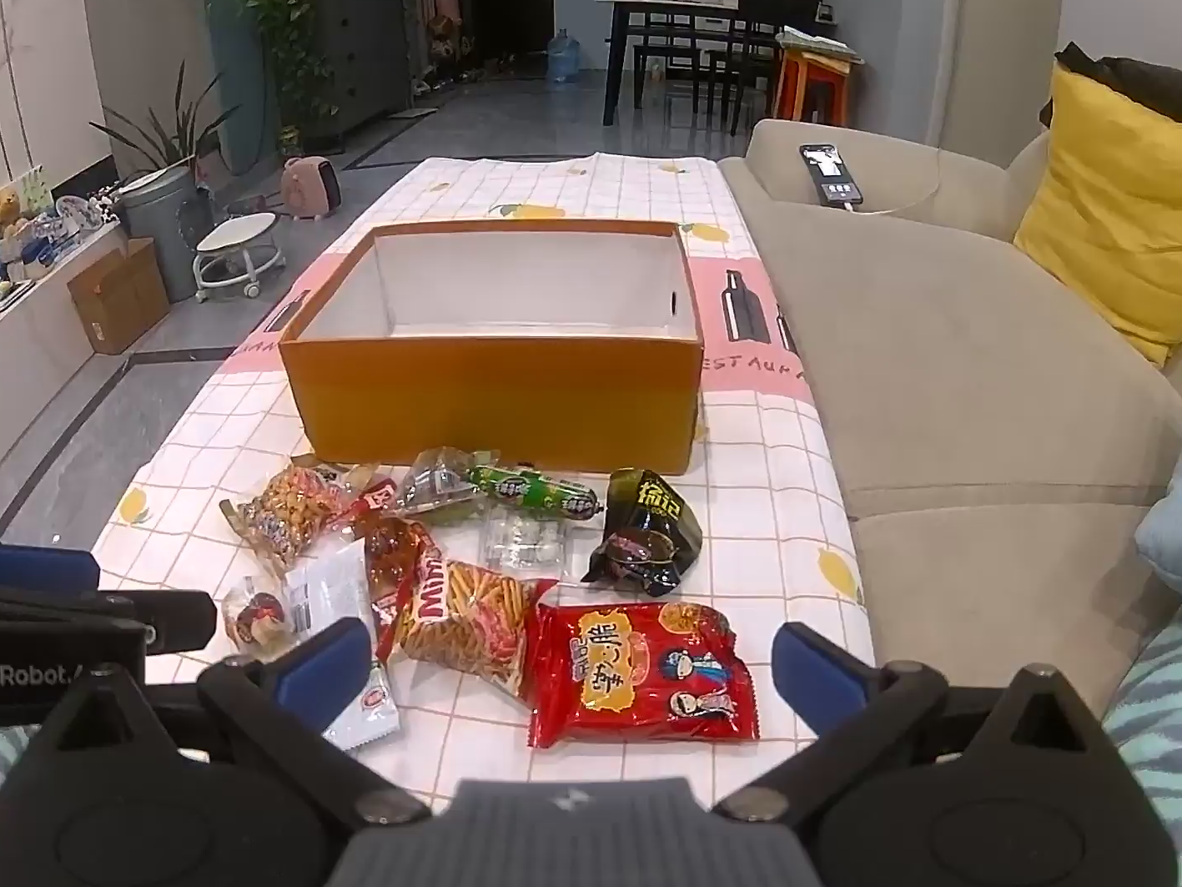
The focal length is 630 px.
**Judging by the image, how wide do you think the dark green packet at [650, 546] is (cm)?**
Side to side, the width of the dark green packet at [650, 546] is about 6.5 centimeters.

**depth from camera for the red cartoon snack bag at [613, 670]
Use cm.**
The distance between the lens and the red cartoon snack bag at [613, 670] is 32.4 centimeters.

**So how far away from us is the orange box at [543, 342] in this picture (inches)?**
The camera sees the orange box at [543, 342] at a depth of 15.3 inches.

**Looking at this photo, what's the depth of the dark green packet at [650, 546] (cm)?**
Measured from the camera, the dark green packet at [650, 546] is 37.9 centimeters away.

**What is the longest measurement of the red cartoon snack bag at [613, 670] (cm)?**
The longest visible dimension of the red cartoon snack bag at [613, 670] is 11.7 centimeters.

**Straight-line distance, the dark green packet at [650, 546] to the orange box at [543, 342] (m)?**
The vector from the dark green packet at [650, 546] to the orange box at [543, 342] has a length of 0.143 meters.

